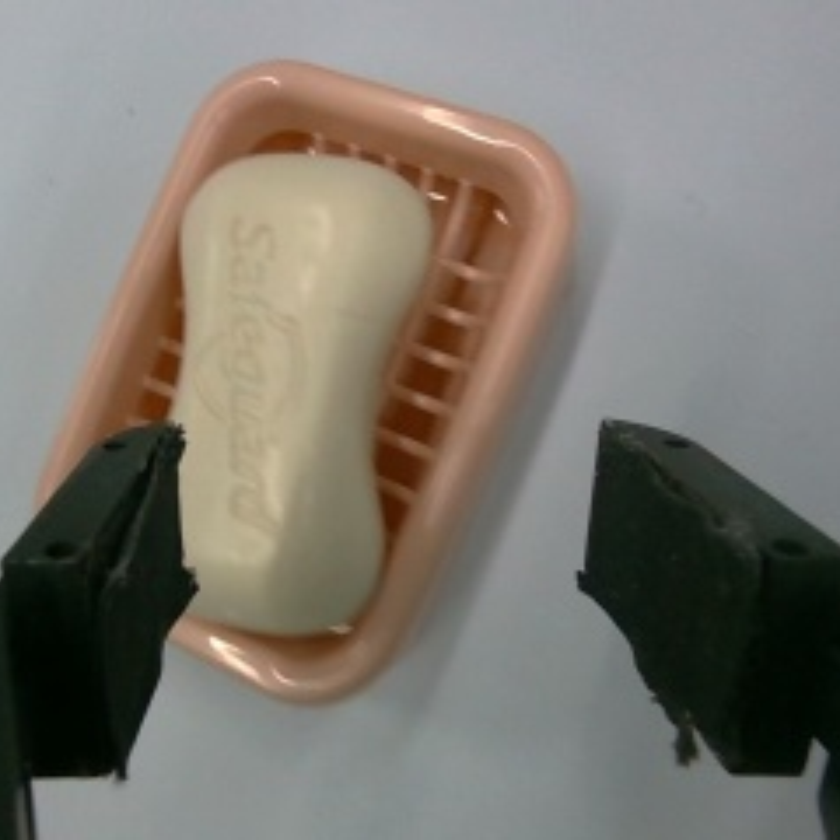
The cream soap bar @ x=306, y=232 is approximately 0.037 metres in width.
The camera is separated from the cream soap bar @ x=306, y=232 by 0.136 metres.
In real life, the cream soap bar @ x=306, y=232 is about 0.088 metres long.
